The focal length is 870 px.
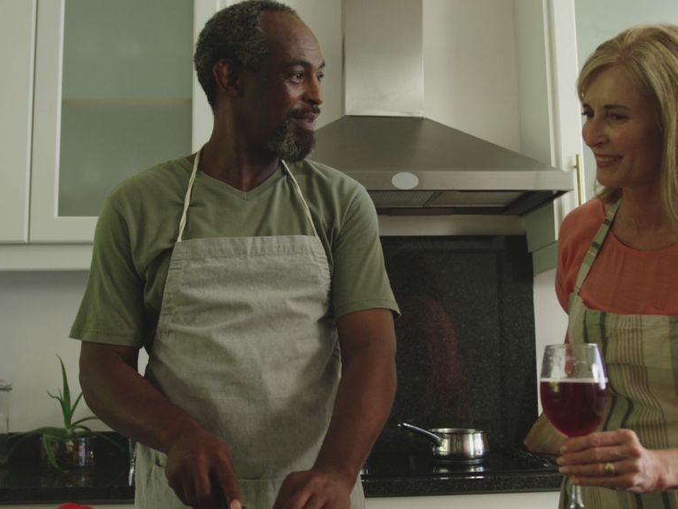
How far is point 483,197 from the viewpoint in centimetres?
238

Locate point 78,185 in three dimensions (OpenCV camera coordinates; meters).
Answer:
(-0.67, -0.18, 2.26)

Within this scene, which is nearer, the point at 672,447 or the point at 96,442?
the point at 672,447

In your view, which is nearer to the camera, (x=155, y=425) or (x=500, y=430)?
(x=155, y=425)

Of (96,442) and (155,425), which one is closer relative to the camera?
(155,425)

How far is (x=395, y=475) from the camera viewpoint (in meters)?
2.00

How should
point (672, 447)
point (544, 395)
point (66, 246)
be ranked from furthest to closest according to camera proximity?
point (66, 246) → point (672, 447) → point (544, 395)

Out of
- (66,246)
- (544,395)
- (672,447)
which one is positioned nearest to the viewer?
(544,395)

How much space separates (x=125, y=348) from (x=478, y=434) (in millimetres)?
1272

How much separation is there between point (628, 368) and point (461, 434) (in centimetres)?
111

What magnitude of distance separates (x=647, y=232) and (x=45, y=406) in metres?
1.87

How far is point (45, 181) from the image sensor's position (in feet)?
7.31

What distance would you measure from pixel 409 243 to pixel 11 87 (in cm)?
116

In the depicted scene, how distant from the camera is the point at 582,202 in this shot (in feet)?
7.54

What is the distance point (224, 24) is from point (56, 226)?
1090 mm

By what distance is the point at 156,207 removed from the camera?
1255 mm

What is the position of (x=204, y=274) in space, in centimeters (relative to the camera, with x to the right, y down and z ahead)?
(-19, 3, 121)

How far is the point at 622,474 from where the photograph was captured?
0.86 m

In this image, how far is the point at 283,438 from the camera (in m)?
1.18

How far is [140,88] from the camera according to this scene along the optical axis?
230 cm

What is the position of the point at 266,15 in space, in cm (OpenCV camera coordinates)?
(-11, -35, 128)

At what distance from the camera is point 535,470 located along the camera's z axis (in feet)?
6.67

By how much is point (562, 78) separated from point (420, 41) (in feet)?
1.34
